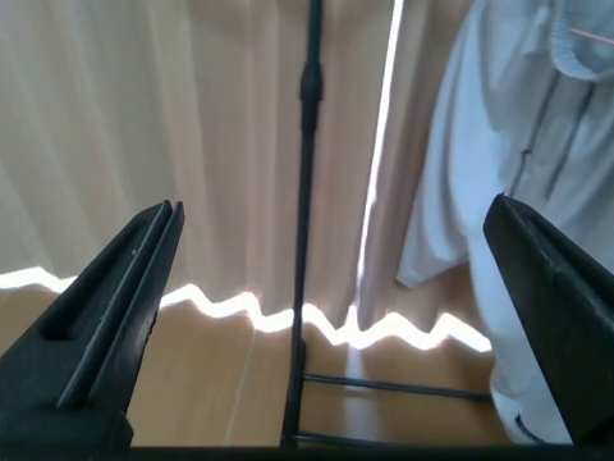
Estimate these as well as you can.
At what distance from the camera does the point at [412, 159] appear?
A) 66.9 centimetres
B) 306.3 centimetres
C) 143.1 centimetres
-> A
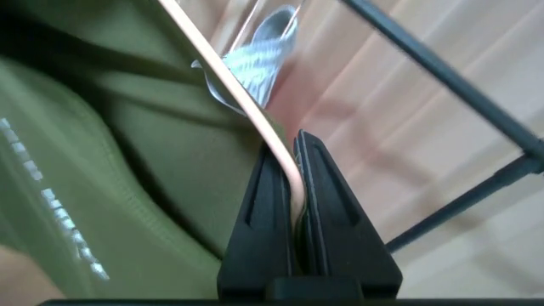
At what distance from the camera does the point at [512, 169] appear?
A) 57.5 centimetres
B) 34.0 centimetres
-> B
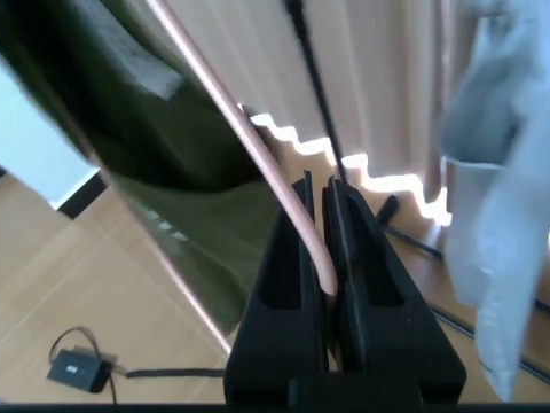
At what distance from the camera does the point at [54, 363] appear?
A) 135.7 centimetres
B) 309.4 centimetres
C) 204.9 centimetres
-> A
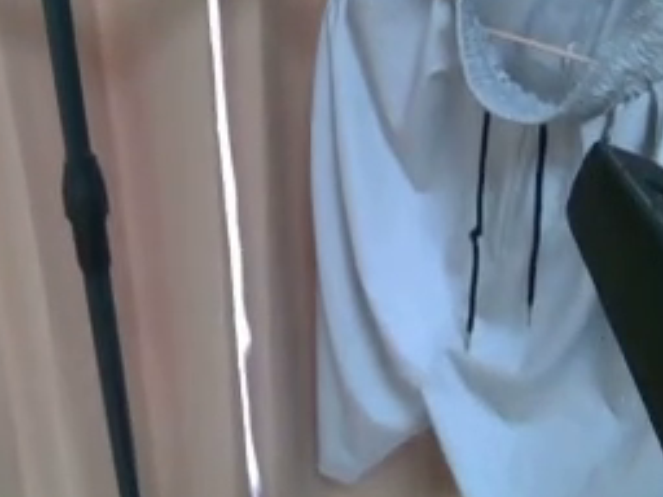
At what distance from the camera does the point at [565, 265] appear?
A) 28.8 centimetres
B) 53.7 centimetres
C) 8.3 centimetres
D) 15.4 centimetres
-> B
